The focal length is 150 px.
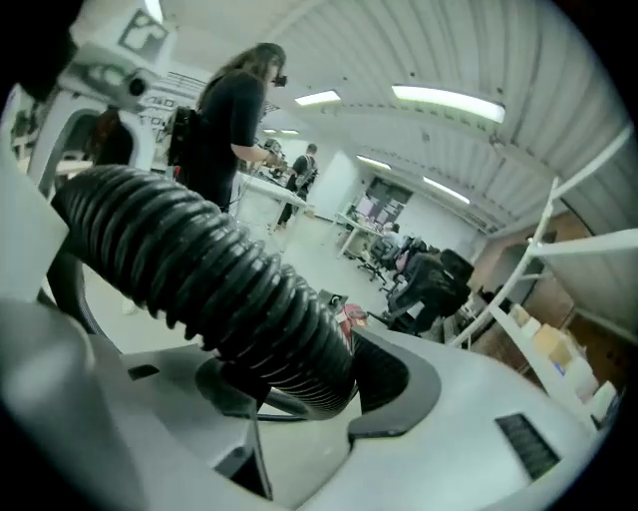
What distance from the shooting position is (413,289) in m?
1.29

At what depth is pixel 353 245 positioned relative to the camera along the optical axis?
348.4 centimetres

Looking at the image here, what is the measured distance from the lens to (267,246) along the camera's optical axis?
6.822 ft

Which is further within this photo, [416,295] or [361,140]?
[361,140]

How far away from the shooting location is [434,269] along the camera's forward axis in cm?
114.5

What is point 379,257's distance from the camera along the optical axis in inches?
110.61

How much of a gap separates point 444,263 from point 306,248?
6.916 ft

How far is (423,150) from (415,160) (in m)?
0.71

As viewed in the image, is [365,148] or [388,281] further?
[365,148]

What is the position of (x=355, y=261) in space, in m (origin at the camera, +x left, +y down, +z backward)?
(-0.889, 0.211, -3.372)

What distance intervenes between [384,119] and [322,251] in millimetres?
2968

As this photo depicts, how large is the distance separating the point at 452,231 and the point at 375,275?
11.762 feet

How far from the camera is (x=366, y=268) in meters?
3.32

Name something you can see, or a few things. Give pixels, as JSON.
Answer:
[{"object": "hose", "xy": [199, 279]}]

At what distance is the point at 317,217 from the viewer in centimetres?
547.2

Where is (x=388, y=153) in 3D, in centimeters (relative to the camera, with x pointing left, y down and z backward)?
(-212.1, -293.4, -373.9)

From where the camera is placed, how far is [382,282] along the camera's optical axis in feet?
10.04

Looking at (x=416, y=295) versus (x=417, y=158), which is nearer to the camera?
(x=416, y=295)
